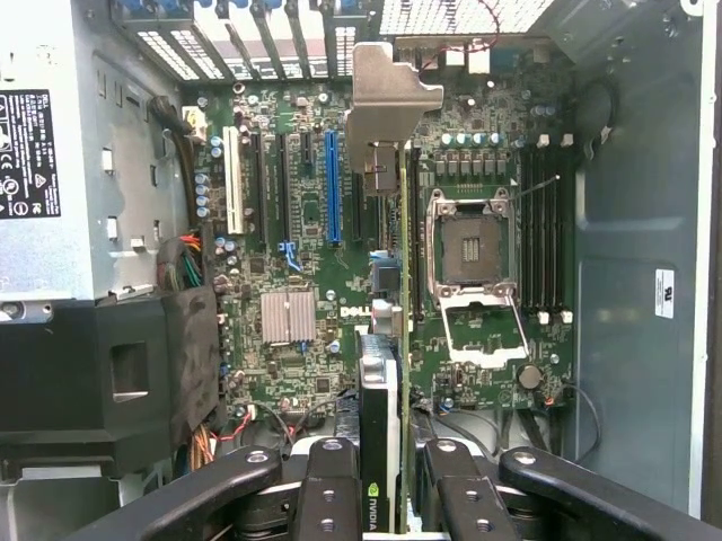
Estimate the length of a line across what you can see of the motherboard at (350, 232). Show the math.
Actual size ≈ 30.6 cm
Edges: (213, 236), (572, 228)
Size in the image = √((572 − 213)² + (236 − 228)²) = 359 px
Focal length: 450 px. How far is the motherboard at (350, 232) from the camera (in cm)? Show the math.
Depth = focal length × actual size / size in the image = 450 × 30.6 / 359 = 38.4 cm
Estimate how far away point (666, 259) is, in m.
0.275
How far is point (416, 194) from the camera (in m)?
0.375
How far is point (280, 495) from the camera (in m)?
0.094
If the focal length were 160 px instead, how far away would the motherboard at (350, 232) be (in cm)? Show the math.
Depth = focal length × actual size / size in the image = 160 × 30.6 / 359 = 13.6 cm
